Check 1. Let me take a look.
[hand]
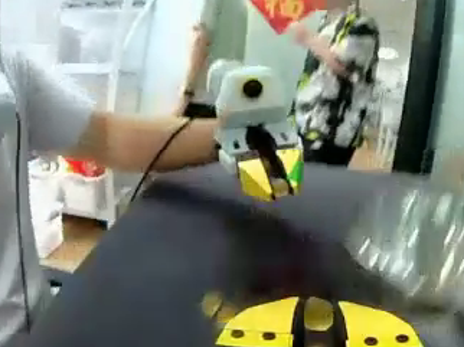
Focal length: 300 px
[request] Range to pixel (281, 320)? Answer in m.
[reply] 0.089 m
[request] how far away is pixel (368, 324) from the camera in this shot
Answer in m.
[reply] 0.083 m
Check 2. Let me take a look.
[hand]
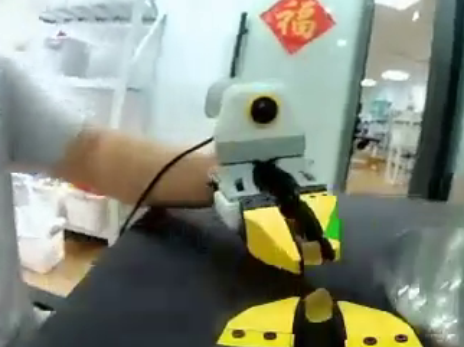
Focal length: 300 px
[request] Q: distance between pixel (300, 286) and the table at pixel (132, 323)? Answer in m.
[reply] 0.164 m
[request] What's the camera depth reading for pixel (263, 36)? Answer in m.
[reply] 1.757 m
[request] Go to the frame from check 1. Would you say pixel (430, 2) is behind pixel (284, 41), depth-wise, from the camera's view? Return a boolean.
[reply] false
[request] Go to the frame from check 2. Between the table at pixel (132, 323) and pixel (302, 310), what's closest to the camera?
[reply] pixel (302, 310)
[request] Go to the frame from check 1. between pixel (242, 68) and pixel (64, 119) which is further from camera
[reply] pixel (64, 119)
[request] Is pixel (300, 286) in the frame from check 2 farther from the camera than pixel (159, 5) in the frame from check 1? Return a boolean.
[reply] false
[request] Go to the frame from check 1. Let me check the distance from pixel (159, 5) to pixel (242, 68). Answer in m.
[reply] 1.978 m
